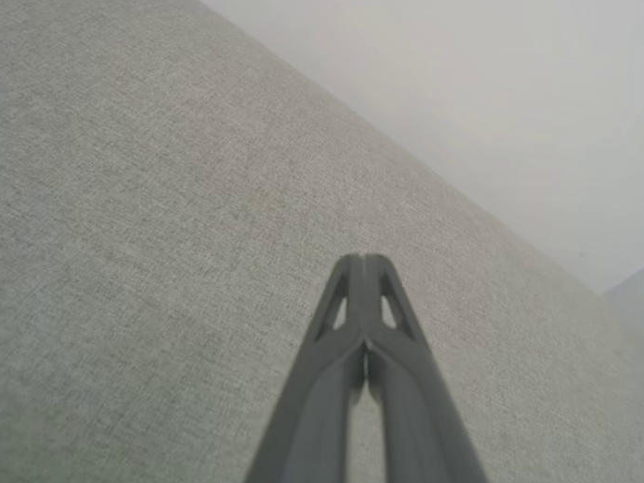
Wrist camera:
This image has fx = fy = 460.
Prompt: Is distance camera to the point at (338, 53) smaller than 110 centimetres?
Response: Yes.

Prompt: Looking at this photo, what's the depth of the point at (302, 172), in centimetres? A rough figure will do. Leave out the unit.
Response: 28

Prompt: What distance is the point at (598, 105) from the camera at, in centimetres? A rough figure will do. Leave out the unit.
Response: 55

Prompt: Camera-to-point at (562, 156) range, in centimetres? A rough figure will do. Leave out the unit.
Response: 61

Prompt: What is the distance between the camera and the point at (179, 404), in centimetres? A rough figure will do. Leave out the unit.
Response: 17

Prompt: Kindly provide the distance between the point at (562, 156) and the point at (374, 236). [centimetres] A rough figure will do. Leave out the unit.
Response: 47

